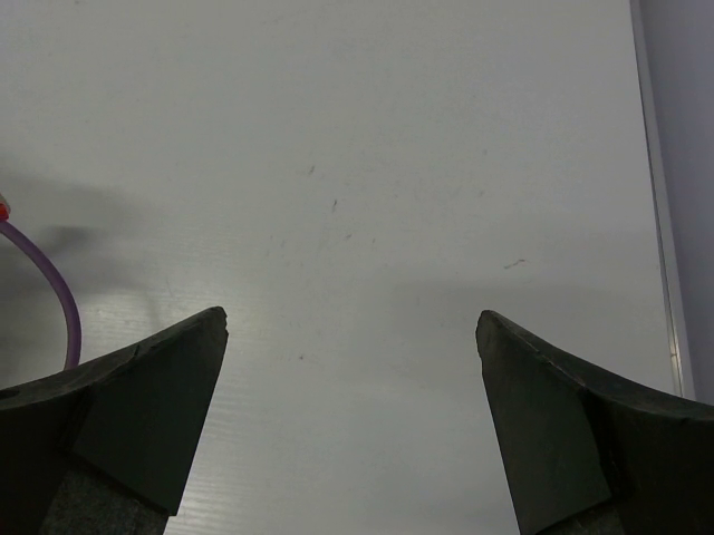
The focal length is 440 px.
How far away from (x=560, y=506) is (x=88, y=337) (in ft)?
1.09

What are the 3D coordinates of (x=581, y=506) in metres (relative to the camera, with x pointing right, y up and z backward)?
(0.038, -0.042, -0.076)

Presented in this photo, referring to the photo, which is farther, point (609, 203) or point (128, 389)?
point (609, 203)

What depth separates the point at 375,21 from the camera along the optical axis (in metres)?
0.40

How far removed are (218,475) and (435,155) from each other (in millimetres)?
290

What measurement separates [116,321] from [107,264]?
4.5 cm

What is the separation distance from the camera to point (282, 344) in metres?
0.32

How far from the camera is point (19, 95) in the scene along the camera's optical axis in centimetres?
36.7

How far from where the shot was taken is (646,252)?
1.140 ft

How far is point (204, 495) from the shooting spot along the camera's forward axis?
0.29 m

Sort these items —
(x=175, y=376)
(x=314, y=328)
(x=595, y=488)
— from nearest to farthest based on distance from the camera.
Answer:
(x=595, y=488) < (x=175, y=376) < (x=314, y=328)

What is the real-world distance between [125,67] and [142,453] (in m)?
0.39

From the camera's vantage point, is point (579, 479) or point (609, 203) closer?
point (579, 479)

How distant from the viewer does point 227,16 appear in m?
0.40

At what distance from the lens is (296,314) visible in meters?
0.33

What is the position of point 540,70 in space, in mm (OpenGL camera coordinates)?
(157, 175, -391)

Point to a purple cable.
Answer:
(69, 303)

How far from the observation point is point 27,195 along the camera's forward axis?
1.124ft
